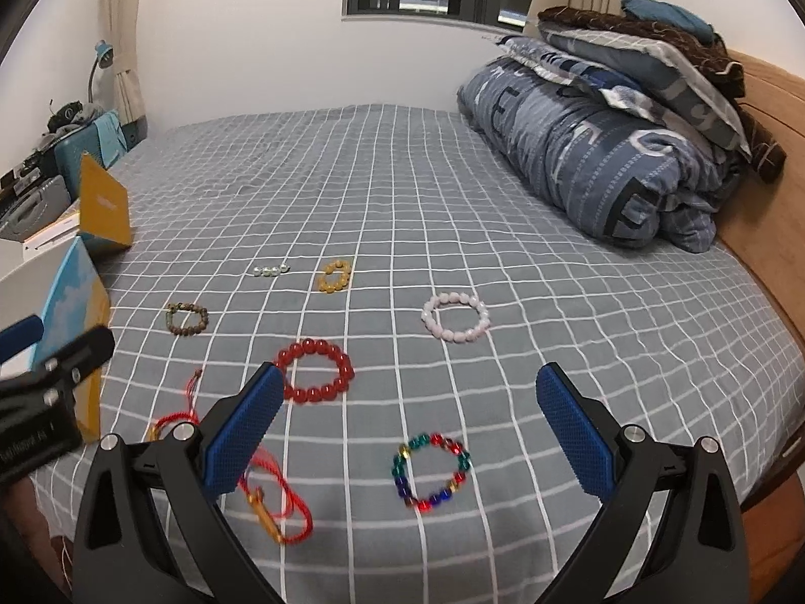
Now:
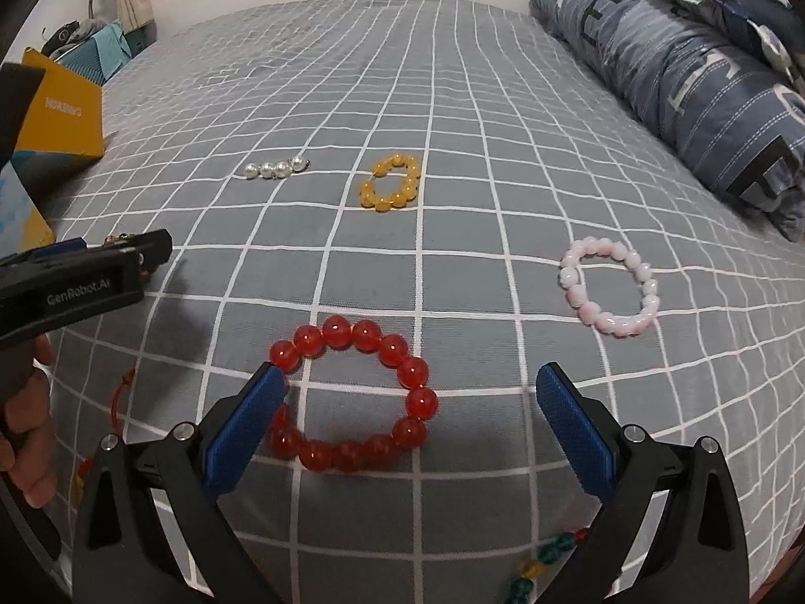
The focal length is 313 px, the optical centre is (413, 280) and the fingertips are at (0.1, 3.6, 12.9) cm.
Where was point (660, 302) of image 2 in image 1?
[491, 322]
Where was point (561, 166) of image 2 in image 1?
[441, 253]
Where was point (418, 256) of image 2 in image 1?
[346, 312]
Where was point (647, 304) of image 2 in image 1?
[479, 324]
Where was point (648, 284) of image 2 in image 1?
[482, 313]
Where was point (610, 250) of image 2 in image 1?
[458, 299]
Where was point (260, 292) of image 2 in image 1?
[271, 332]
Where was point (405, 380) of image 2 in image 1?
[339, 363]
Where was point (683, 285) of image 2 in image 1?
[517, 310]
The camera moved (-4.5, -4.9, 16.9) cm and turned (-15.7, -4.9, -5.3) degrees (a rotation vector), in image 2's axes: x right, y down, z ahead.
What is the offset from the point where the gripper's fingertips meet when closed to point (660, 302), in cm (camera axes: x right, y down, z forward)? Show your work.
In image 1: (491, 322)
Lens distortion: too large to triangulate
Depth ≈ 15.7 cm
Right of the camera ≈ 16.1 cm
Down from the camera ≈ 1.5 cm
Offset = (right, down, depth) − fingertips = (16.1, 1.5, 15.7) − (0.1, 3.6, 12.9) = (16.0, -2.1, 2.8) cm
Would closing now pinch that exact spot? no
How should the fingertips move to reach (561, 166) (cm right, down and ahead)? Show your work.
In image 1: (441, 253)
Lens distortion: too large to triangulate
Depth ≈ 24.0 cm
Right of the camera ≈ 13.0 cm
Down from the camera ≈ -10.0 cm
Offset = (right, down, depth) − fingertips = (13.0, -10.0, 24.0) − (0.1, 3.6, 12.9) = (12.9, -13.6, 11.1) cm
Would closing now pinch that exact spot? no
